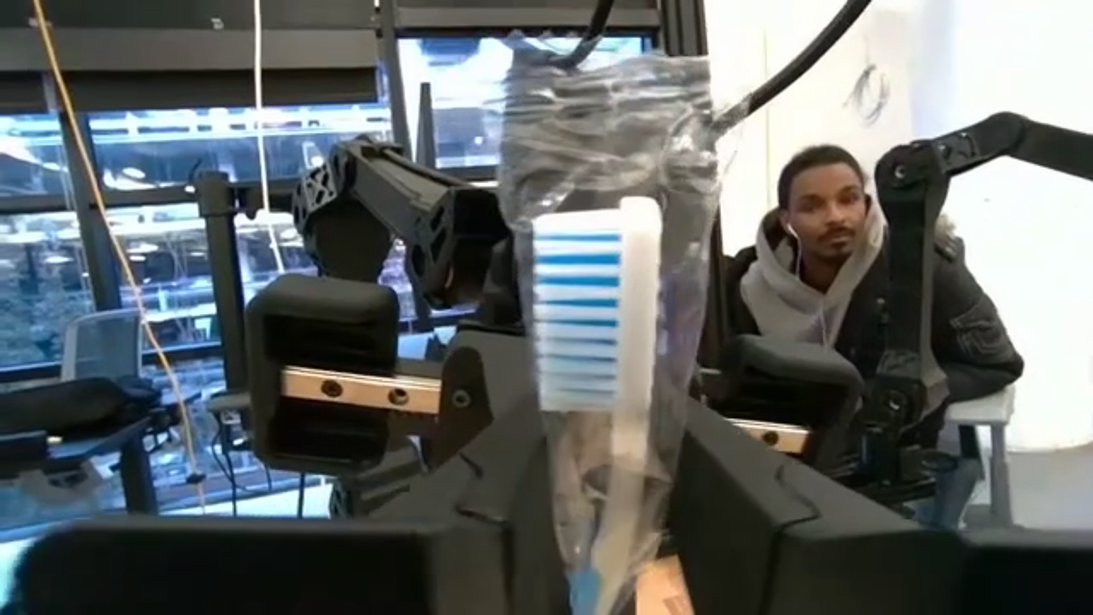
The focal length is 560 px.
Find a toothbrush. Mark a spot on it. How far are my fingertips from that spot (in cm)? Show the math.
Where the fingertips would meet: pixel (603, 410), depth ≈ 11.0 cm
Toothbrush: pixel (598, 246), depth ≈ 7.0 cm
Ahead = object depth - fingertip depth = 7.0 - 11.0 = -4.0 cm
Right of the fingertips ≈ -0.4 cm
Down from the fingertips ≈ -2.7 cm
Distance = √(ahead² + right² + down²) = √((-4.0)² + (-0.4)² + (-2.7)²) = 4.8 cm
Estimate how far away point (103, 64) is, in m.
2.537
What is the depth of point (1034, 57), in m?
2.413
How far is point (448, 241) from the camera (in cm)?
27.8
